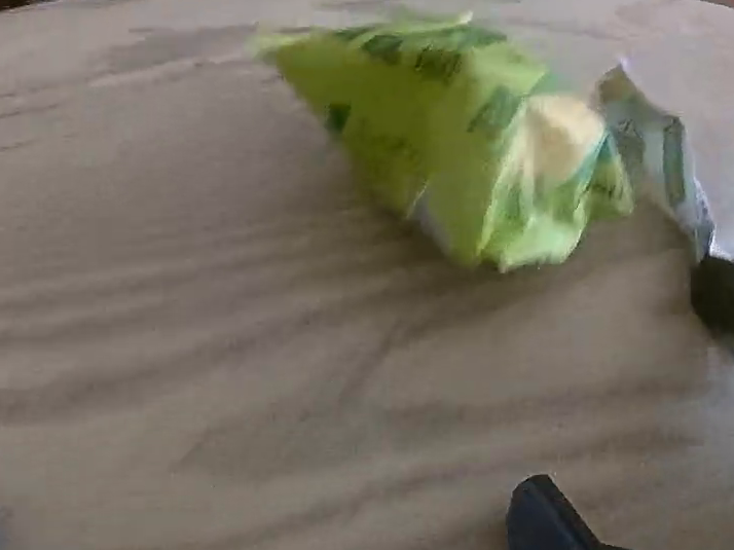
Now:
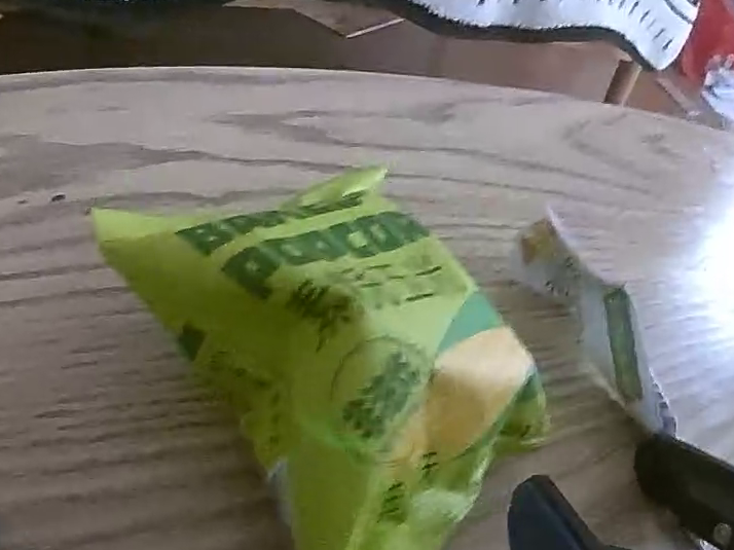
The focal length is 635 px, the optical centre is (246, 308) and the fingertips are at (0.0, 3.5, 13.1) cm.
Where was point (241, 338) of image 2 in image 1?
[378, 111]
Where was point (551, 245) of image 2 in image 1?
[622, 85]
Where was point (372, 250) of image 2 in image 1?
[471, 41]
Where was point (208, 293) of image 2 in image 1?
[350, 69]
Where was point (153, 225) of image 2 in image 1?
[298, 36]
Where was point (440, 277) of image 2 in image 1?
[524, 60]
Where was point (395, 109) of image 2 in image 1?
out of view
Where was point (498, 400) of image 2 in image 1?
[582, 147]
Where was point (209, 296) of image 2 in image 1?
[351, 72]
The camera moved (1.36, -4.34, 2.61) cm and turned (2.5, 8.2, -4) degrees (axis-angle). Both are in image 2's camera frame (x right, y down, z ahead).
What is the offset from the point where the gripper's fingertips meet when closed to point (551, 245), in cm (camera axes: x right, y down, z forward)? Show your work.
In image 1: (622, 85)
Lens distortion: too large to triangulate
Estimated depth ≈ 17.6 cm
Right of the camera ≈ 9.2 cm
Down from the camera ≈ -1.9 cm
Offset = (right, down, depth) - fingertips = (9.2, -1.9, 17.6) - (0.0, 3.5, 13.1) = (9.2, -5.4, 4.5) cm
Would closing now pinch that exact spot? no
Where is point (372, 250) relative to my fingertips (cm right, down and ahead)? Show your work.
In image 1: (471, 41)
Lens distortion: too large to triangulate
Estimated depth ≈ 11.8 cm
Right of the camera = (x - centre x) * depth / focal length = (372 - 246) * 11.8 / 635 = 2.3 cm
Down from the camera = (y - centre y) * depth / focal length = (250 - 308) * 11.8 / 635 = -1.1 cm
Offset = (right, down, depth) - fingertips = (2.3, -1.1, 11.8) - (0.0, 3.5, 13.1) = (2.3, -4.6, -1.3) cm
Would closing now pinch that exact spot? no
